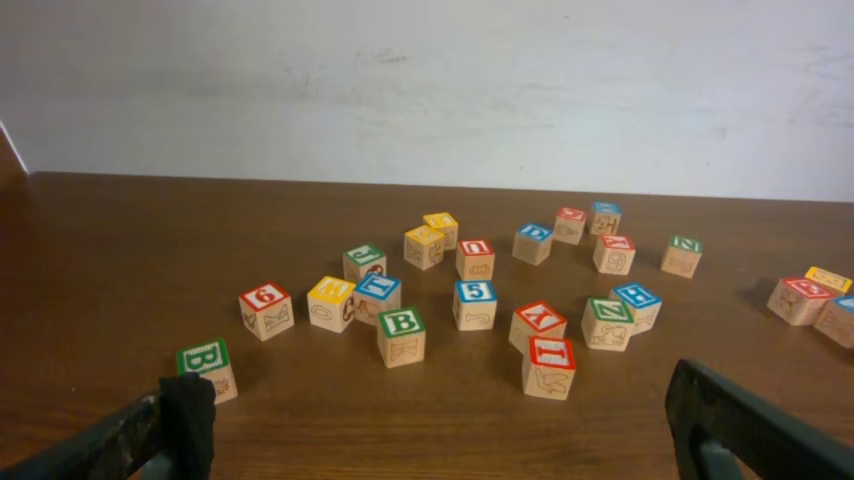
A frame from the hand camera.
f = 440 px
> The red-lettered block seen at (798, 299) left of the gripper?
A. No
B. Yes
A. No
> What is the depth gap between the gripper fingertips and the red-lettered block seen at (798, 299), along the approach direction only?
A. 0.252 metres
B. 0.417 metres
A. 0.252 metres
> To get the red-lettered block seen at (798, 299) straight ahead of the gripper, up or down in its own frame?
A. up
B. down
B. down
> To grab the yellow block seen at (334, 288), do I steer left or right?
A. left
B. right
A. left
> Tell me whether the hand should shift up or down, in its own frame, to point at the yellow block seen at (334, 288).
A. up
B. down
B. down
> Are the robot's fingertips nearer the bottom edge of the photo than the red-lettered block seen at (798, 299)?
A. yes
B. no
A. yes
